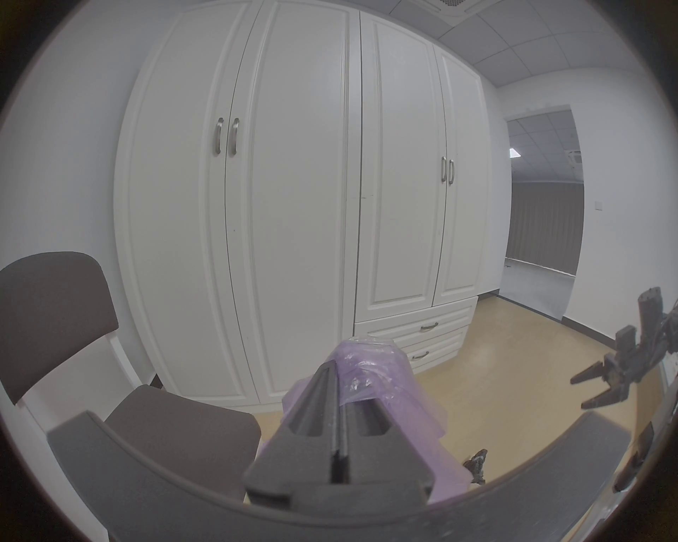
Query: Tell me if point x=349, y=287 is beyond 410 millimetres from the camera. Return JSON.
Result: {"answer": true}
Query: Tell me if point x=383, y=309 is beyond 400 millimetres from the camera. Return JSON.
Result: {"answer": true}
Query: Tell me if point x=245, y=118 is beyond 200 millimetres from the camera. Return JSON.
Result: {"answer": true}
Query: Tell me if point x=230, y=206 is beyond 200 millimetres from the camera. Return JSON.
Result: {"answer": true}
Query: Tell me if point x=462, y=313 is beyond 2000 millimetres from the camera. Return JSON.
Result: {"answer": false}
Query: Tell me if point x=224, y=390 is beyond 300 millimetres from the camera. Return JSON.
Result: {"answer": true}
